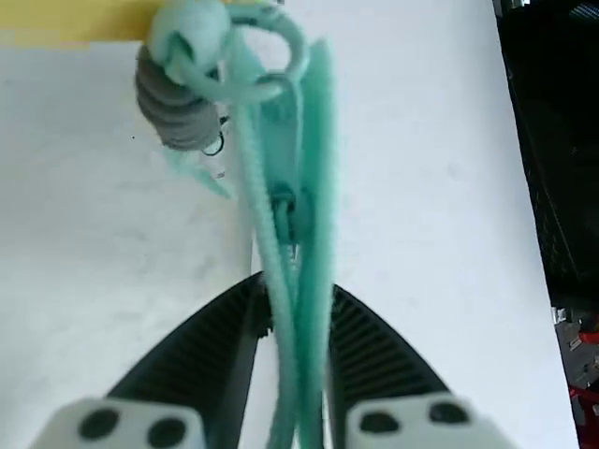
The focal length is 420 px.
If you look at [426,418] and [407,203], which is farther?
[407,203]

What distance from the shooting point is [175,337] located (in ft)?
0.339

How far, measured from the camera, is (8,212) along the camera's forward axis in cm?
22.7

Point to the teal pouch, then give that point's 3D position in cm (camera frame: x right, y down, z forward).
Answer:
(301, 187), at (-0.2, -1.1, 12.2)

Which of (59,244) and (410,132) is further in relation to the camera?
(410,132)

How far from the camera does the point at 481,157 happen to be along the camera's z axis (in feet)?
1.426

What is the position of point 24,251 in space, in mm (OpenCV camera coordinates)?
(-154, 14, 230)

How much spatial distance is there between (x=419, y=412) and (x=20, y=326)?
23.1 cm

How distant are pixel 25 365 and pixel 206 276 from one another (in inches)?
4.23

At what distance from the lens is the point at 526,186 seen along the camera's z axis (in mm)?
469

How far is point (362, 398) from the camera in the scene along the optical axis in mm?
85

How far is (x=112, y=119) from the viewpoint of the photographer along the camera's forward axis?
257 mm

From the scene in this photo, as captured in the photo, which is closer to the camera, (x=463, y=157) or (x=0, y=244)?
(x=0, y=244)

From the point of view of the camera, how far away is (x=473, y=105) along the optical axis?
43.3cm

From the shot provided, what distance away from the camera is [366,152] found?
0.358 m

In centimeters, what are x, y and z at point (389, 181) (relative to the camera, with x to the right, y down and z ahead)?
(7.0, -3.8, 36.9)

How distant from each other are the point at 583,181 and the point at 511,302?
19.4 cm

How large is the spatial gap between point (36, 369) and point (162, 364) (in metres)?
0.185
